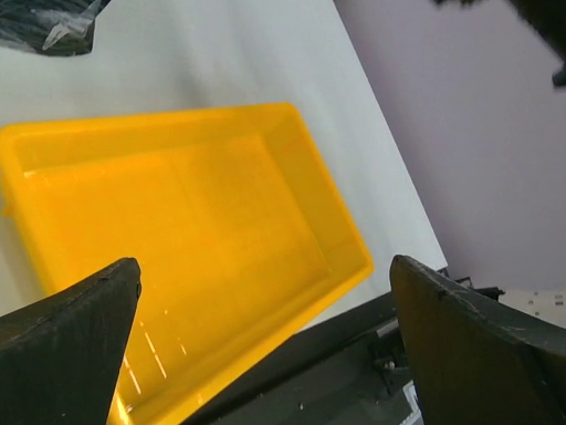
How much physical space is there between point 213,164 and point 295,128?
128 mm

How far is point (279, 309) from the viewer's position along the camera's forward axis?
0.493m

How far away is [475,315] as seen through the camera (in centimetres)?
9.2

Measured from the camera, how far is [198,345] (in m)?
0.408

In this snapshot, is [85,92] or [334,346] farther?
[334,346]

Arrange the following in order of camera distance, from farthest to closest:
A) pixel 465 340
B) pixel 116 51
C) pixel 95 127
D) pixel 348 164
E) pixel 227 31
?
1. pixel 348 164
2. pixel 227 31
3. pixel 116 51
4. pixel 95 127
5. pixel 465 340

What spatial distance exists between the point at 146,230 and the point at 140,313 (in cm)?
8.1

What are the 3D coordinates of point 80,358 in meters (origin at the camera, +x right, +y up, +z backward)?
(-0.048, -0.035, -0.101)

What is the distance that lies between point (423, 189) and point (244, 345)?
0.670 meters

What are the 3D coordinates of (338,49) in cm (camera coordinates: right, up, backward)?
(11.6, 34.1, -90.6)

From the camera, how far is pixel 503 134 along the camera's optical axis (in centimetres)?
85.6

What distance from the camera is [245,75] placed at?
2.092ft

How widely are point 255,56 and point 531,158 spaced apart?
556 millimetres

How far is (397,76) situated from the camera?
97.3 cm

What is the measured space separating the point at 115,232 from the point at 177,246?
0.213 ft

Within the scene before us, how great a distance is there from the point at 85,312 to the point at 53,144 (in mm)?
284

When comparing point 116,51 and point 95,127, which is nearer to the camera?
point 95,127

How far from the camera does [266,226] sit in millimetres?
539

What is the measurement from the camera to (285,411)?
0.452m

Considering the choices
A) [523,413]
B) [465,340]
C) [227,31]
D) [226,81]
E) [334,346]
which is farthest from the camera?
[227,31]

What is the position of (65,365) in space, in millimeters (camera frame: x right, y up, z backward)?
(-48, -34, -93)

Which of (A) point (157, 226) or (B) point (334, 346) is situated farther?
(B) point (334, 346)

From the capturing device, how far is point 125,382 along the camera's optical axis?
1.137 ft
